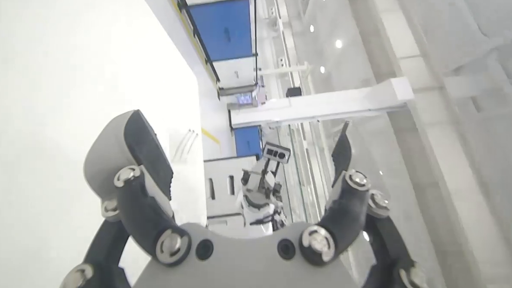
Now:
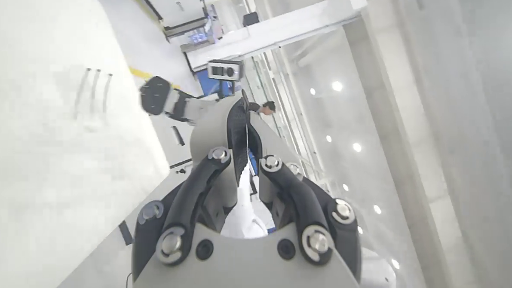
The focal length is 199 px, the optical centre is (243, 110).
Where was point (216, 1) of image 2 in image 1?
[266, 74]
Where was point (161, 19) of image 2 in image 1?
[218, 81]
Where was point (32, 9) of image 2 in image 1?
[168, 87]
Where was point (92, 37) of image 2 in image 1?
[189, 105]
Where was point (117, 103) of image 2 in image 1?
[192, 156]
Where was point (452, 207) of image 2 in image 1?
out of view
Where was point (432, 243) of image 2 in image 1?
out of view
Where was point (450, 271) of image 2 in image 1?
out of view
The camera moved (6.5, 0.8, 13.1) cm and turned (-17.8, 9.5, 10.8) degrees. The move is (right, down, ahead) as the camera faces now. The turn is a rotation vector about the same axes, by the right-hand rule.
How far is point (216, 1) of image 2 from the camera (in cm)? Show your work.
Match in image 1: (266, 74)
Lens distortion: small
Corrected for the turn = (266, 74) rotated by (17.8, -9.5, -10.8) degrees = (219, 3)
Disparity in x = 219 - 216 = 3 px, too small to triangulate
Estimated depth: about 454.3 cm
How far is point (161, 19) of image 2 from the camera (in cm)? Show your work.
Match in image 1: (218, 81)
Lens distortion: small
Corrected for the turn = (218, 81) rotated by (17.8, -9.5, -10.8) degrees = (167, 20)
Disparity in x = 167 - 161 = 6 px, too small to triangulate
Estimated depth: about 361.8 cm
